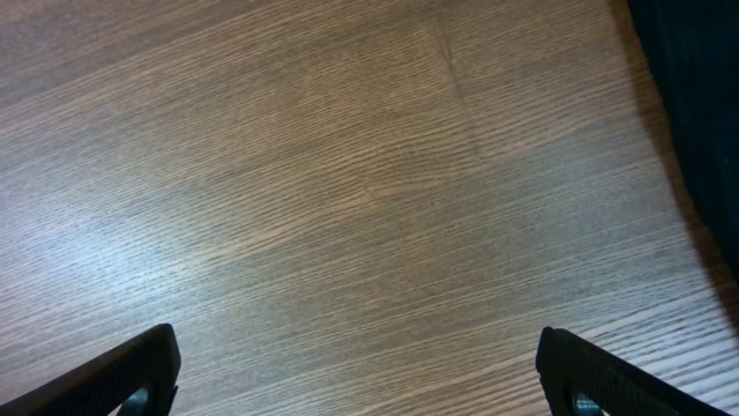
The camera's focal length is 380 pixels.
[request] What is the forward (approach-axis) distance from the jaw tips to the black cloth near (704, 116)? No need to be exact.
[reply] Still 0.15 metres.
[request] Checking alignment with the black cloth near (704, 116): does the arm go left or right?
[reply] Right, no doubt.
[request] camera view, up or down, to get the fingers pointed at the black cloth near (704, 116)
[reply] Up, in its own frame.
